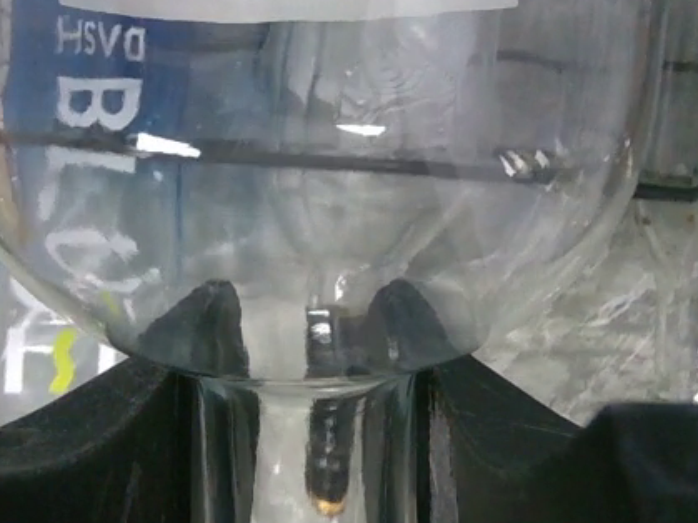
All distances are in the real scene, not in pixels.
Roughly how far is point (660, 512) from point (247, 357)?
7.1cm

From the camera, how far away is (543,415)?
87mm

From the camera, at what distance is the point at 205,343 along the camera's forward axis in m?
0.098

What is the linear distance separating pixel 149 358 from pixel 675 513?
80 mm

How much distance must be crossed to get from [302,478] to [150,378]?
2.4 centimetres

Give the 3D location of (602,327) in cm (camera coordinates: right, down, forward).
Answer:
(9.1, 2.3, 26.0)

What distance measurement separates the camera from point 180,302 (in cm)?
9.4

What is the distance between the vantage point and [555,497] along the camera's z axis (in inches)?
1.74

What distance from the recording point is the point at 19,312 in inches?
7.90

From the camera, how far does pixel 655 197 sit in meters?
0.250

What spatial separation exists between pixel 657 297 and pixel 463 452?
0.207 metres

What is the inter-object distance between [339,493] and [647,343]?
0.196 meters

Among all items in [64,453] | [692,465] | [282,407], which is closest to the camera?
[692,465]

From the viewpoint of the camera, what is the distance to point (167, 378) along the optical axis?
0.099 metres

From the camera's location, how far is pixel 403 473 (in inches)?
3.95

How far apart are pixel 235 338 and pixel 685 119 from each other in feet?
0.676

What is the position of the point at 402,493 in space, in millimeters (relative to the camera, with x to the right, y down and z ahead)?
(7, 32, 100)

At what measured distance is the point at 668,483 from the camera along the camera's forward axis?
3.2cm

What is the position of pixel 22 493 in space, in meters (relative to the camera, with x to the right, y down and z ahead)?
(-0.023, 0.016, 0.052)

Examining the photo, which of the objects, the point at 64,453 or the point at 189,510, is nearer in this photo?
the point at 64,453

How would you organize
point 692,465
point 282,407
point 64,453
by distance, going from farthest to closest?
point 282,407, point 64,453, point 692,465

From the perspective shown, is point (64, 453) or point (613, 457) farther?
point (64, 453)
